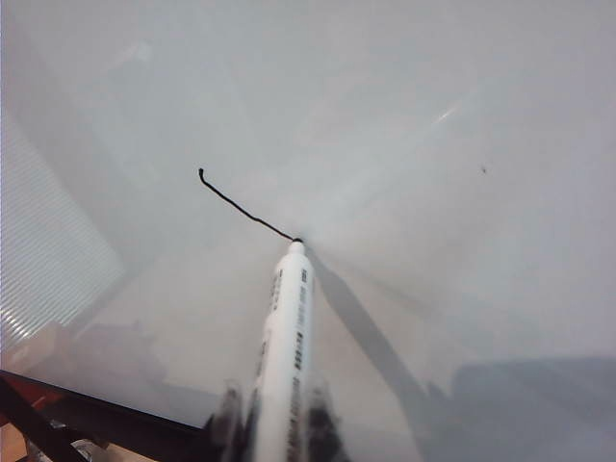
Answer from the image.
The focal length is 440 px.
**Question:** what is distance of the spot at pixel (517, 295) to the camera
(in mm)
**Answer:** The camera is 144 millimeters from the spot at pixel (517, 295).

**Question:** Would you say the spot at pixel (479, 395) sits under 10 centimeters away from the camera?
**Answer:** no

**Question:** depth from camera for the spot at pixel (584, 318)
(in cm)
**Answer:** 13.6 centimeters.

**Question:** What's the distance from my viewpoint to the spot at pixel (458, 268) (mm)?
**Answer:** That's 150 millimeters.

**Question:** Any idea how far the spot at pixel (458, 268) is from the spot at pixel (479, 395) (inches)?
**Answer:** Approximately 2.5 inches.

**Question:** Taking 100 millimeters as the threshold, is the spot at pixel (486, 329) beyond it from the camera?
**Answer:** yes

